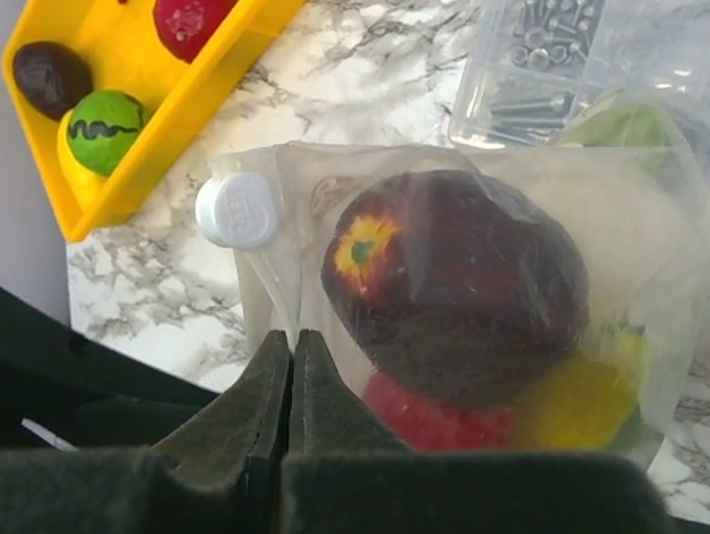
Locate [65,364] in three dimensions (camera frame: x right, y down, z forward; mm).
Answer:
(-78, 26, 162)

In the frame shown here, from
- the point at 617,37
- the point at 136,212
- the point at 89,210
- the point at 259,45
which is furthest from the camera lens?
the point at 136,212

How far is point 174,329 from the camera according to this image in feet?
2.027

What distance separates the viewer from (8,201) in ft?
2.419

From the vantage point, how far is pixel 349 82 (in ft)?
1.513

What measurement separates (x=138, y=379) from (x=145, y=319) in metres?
0.502

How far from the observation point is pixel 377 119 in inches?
17.69

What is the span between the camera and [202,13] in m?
0.460

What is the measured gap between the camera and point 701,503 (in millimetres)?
345

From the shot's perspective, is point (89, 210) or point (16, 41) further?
point (16, 41)

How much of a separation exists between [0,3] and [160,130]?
401mm

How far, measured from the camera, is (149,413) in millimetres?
171

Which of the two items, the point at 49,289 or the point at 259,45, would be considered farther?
the point at 49,289

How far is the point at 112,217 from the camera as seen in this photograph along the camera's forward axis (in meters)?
0.618

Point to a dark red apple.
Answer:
[453,285]

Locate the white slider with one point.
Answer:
[237,210]

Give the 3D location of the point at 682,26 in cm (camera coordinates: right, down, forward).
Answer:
(17.0, -12.5, 32.7)

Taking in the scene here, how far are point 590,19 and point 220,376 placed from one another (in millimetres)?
423
